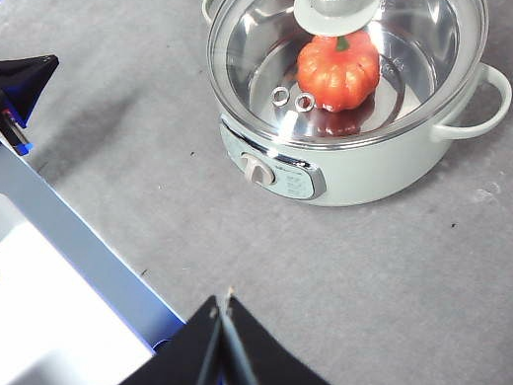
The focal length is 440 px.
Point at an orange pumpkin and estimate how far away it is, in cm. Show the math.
Pixel: (338, 68)
Edge pixels: (296, 78), (379, 67)
Apparent size = sqrt((379 - 296)^2 + (78 - 67)^2) = 84 px
Real size: about 7.8 cm
Distance = focal length * real size / apparent size = 440 * 7.8 / 84 = 40.9 cm
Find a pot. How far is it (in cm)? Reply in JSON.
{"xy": [363, 153], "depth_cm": 36.3}
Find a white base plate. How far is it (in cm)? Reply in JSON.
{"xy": [16, 321], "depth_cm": 52.0}
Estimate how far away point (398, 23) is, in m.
0.46
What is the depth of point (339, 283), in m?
0.45
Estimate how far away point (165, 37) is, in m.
0.63
